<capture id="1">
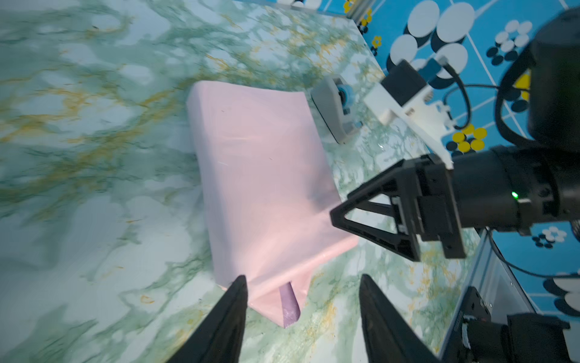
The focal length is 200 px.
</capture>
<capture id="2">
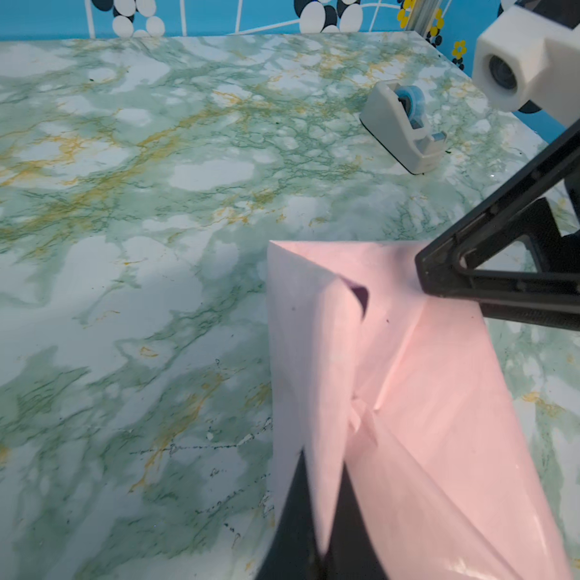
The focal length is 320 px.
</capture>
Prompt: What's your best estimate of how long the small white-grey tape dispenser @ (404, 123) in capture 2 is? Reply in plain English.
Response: close to 0.118 metres

